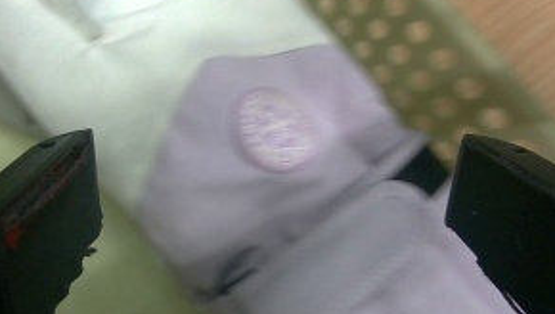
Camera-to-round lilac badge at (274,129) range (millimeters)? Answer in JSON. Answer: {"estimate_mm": 128}
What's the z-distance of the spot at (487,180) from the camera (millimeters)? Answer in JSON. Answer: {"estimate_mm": 88}
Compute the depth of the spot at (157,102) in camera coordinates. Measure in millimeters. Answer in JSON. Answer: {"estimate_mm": 123}
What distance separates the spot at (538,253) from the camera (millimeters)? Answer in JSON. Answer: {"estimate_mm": 74}
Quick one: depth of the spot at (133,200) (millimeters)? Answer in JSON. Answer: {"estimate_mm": 125}
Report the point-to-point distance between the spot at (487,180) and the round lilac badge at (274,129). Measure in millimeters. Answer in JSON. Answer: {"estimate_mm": 60}
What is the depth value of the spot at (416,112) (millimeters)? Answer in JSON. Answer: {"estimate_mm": 191}
